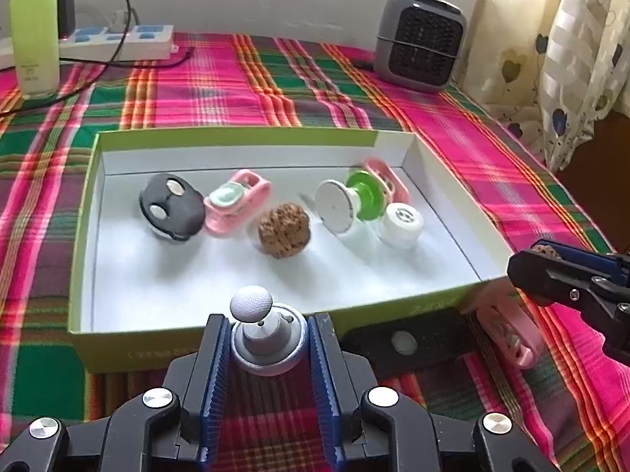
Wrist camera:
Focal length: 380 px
(1) Estimate the camera's range to the pink clip at x=231, y=205. Answer in mm.
Solution: 211 millimeters.
(2) Estimate the camera's range to the box at x=143, y=294. Answer in mm.
Solution: 183 millimeters.
(3) length the pink clip at x=231, y=205 please
Answer in mm.
Solution: 45 millimeters.
(4) How wide is the pink clip at x=231, y=205 from the gripper's point of view in mm?
Solution: 27 millimeters.
